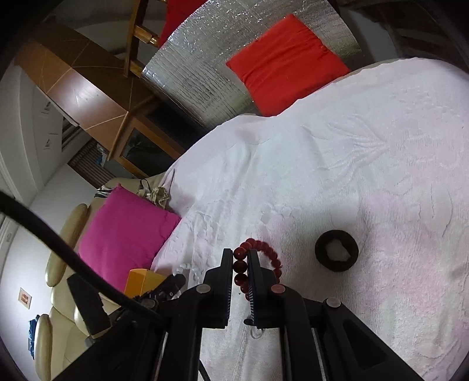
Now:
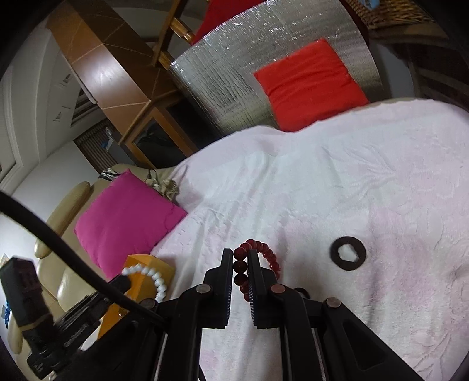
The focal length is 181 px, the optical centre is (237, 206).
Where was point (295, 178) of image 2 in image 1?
[277, 166]
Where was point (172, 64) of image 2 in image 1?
[143, 72]
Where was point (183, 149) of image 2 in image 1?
[171, 153]
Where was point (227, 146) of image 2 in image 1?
[208, 142]
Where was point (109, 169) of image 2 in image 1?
[103, 186]
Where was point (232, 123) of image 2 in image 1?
[214, 118]
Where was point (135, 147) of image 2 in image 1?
[124, 160]
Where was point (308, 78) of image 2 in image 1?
[281, 57]
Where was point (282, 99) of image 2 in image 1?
[258, 84]
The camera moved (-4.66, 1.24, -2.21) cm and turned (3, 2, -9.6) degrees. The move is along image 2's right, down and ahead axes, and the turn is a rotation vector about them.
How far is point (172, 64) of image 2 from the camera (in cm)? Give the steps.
Match in image 1: (143, 72)
Lens distortion: too large to triangulate
Depth by eye ≈ 71.1 cm
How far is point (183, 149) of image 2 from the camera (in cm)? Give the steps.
Match in image 1: (171, 153)
Lens distortion: too large to triangulate
Depth by eye ≈ 90.9 cm
